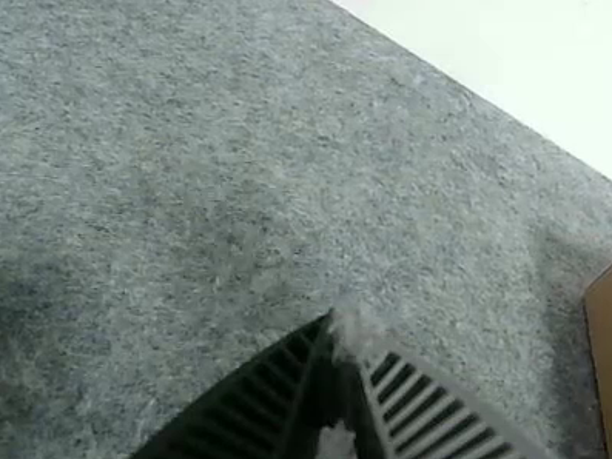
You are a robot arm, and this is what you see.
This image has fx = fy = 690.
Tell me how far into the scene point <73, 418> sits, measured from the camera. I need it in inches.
8.2 in.

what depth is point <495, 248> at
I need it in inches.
13.3 in.

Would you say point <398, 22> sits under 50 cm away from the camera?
Yep.

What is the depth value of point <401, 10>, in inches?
16.6 in.

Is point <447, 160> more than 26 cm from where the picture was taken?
Yep.

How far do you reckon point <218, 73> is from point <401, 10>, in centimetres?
14.2 cm.

